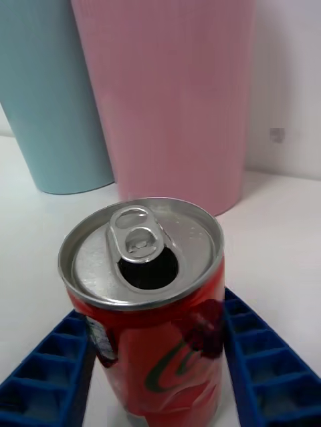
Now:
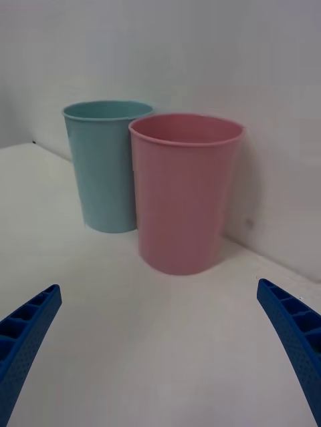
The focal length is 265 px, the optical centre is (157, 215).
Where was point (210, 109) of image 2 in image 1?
out of view
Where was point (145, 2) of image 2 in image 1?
out of view
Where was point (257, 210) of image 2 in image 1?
[290, 106]
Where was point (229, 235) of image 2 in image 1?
[248, 165]
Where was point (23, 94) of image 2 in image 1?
out of view
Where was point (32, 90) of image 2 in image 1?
out of view
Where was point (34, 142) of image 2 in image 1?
out of view
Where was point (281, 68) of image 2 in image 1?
out of view
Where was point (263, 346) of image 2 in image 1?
out of view
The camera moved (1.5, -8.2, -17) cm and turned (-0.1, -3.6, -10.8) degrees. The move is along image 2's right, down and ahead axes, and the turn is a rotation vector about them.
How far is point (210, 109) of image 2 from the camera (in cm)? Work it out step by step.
In image 1: out of view, so can't triangulate
Depth by eye ≈ 42.7 cm
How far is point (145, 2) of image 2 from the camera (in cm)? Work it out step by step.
In image 1: out of view, so can't triangulate
Depth by eye ≈ 43.2 cm
